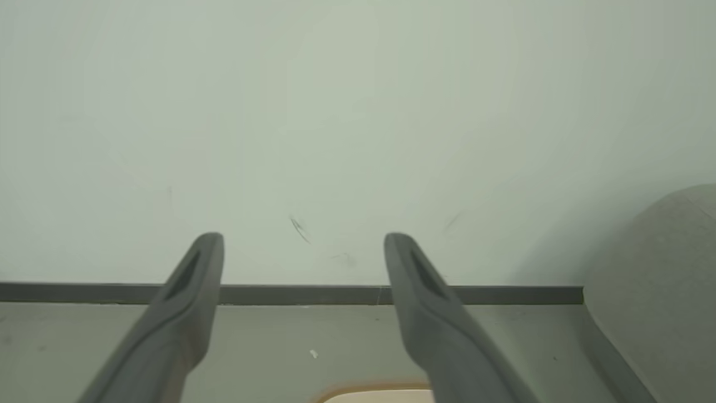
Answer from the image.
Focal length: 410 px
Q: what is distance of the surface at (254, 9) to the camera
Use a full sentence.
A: By my estimate, the surface at (254, 9) is 483 millimeters from the camera.
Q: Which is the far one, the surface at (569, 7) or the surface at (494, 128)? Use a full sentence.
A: Comparing the surface at (494, 128) and the surface at (569, 7), the more distant object is the surface at (494, 128).
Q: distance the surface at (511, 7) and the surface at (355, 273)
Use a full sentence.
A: The straight-line distance between the surface at (511, 7) and the surface at (355, 273) is 480 millimeters.
